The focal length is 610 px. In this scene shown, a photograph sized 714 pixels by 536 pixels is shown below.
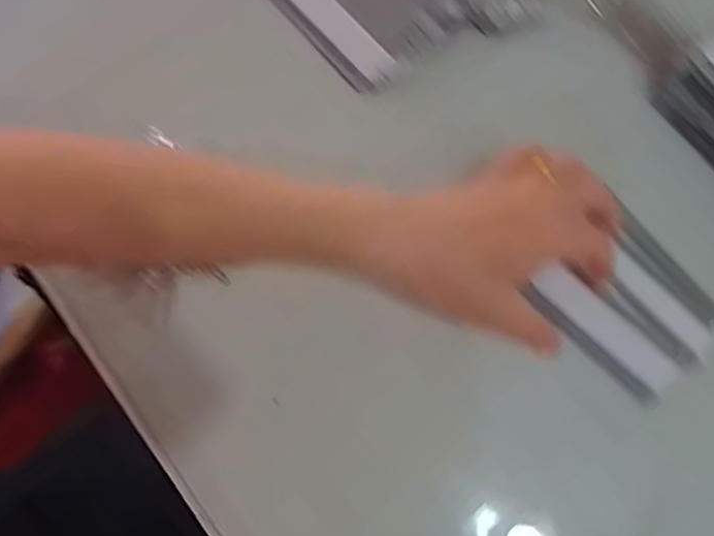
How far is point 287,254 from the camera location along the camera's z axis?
1.045 feet

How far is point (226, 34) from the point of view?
0.621 m

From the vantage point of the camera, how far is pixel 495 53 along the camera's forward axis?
16.60 inches

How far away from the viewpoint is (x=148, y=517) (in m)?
0.417

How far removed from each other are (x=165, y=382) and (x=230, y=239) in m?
0.109

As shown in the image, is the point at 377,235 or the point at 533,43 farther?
the point at 533,43

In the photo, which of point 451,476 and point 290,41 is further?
point 290,41

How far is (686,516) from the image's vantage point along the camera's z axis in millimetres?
502

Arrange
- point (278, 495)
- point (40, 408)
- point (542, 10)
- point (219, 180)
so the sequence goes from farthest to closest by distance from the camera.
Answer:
point (40, 408) → point (542, 10) → point (278, 495) → point (219, 180)

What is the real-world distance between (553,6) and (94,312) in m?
0.358

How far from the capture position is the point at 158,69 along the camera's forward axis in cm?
61.3

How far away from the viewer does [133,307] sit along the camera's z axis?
361mm

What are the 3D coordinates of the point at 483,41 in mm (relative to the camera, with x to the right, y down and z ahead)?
(89, -159, 418)

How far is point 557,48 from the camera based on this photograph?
0.418 m

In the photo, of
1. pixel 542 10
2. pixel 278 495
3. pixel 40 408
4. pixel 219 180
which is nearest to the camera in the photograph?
pixel 219 180

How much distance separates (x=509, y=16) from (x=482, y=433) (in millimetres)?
279

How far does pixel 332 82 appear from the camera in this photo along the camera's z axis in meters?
0.691

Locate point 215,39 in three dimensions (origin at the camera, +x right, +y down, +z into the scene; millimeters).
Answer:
(-143, -231, 616)

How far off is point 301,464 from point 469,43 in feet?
0.978

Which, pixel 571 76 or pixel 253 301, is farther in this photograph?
pixel 571 76

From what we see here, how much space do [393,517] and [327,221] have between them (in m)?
0.169

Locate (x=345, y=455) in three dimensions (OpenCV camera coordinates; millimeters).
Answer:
(-6, 106, 349)

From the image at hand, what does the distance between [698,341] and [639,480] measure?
0.092 meters
